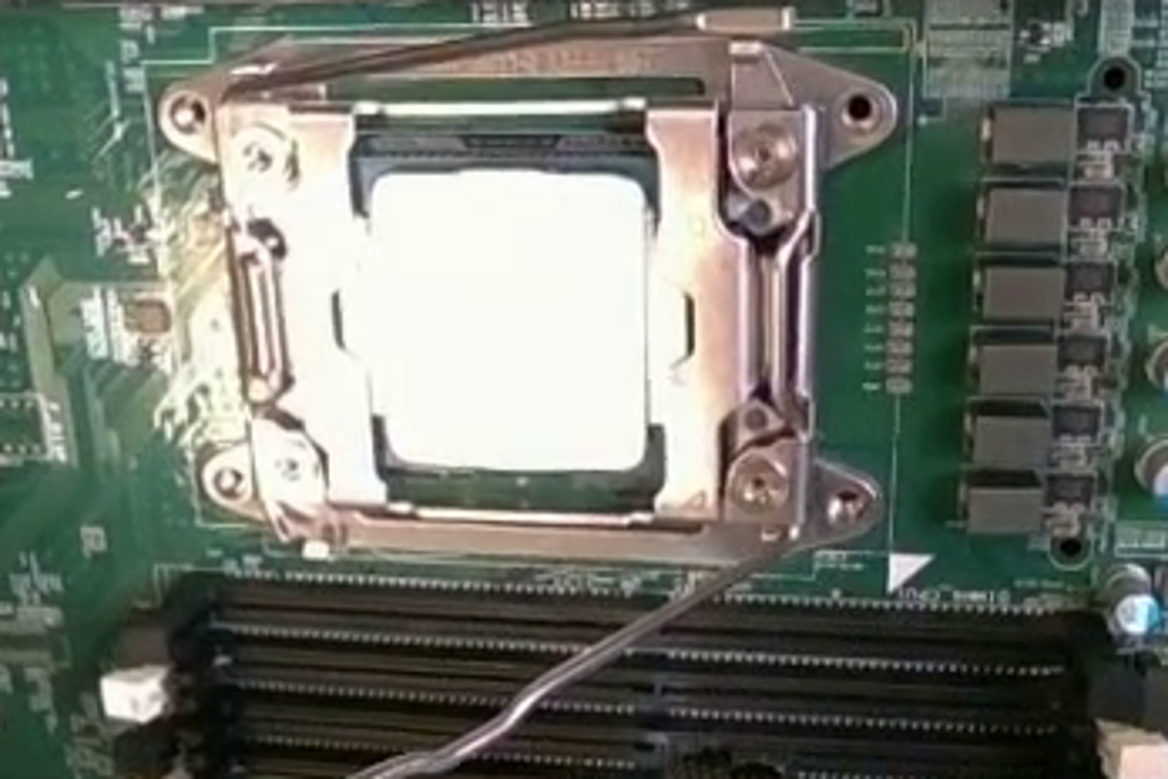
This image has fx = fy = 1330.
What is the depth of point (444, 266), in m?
0.182
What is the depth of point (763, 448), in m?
0.185
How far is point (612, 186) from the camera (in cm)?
17.5
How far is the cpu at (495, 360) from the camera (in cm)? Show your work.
Actual size ≈ 4.3 cm
Edge pixels: (495, 169), (495, 471)
Size in the image = 471 - 169 = 302 px
Distance from the camera = focal length · actual size / size in the image = 1330 · 4.3 / 302 = 18.9 cm
